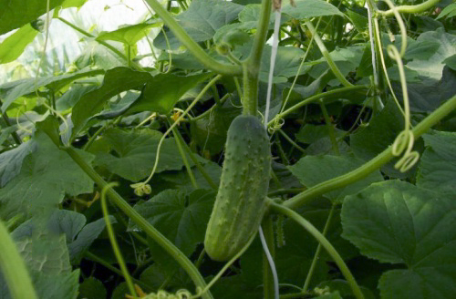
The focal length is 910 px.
Q1. Is it the surface at (36,163) or the cucumber at (239,190) that's closer to the camera?
A1. the cucumber at (239,190)

Q2. Is it the case that the white string at (273,62) lies farther from the camera than the surface at (178,216)? (Y/N)
A2. N

Q3. How far into the scene is the large green leaf at (136,153), counting from the camera? I need it in mm. A rough figure will do. Don't use digits.
A3. one thousand forty-one millimetres

Q4. For this image, is the camera closer to the curled tendril at (407,132) or not, when compared with the surface at (0,50)? (Y/N)
A4. Y

Q5. depth of the surface at (451,45)
I need it in mm. A rough figure will do. Don't use digits.
A5. one thousand one hundred eighty millimetres

